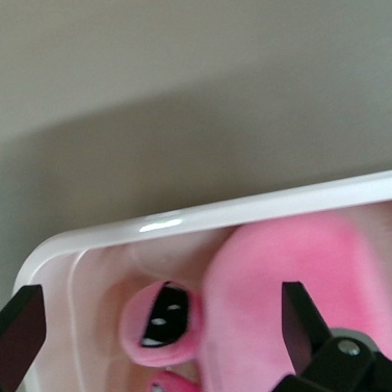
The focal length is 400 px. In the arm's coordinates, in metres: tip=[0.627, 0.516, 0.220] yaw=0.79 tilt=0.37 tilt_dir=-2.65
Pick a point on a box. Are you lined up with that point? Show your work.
Box: at (114, 242)
Going straight down, the gripper lands at: (246, 219)
Error right in the picture ≈ -0.066 m
Error up in the picture ≈ -0.003 m
Picture right, in the arm's axes = (cos(yaw), sin(yaw)) = (cos(0.79), sin(0.79)) = (0.704, 0.710)
Picture up, in the arm's axes = (-sin(yaw), cos(yaw)) = (-0.710, 0.704)
Move = error right × picture right + error up × picture up = -0.066 × (0.704, 0.710) + (-0.003) × (-0.710, 0.704) = (-0.044, -0.049) m
New position = tip + move = (0.627, 0.516) + (-0.044, -0.049) = (0.583, 0.467) m
Length of the move = √((-0.044)² + (-0.049)²) = 0.066 m
Lined up (within 0.02 m)? 0.066 ≥ 0.02, so no
